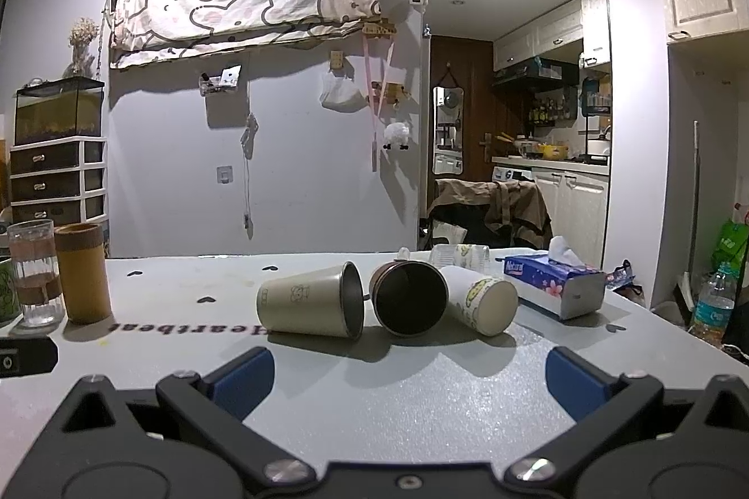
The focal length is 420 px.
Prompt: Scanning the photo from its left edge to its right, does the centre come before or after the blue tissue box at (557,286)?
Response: before

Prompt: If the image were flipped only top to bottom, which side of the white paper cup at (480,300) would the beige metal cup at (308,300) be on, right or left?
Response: left

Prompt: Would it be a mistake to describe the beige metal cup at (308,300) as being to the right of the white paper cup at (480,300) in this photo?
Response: yes

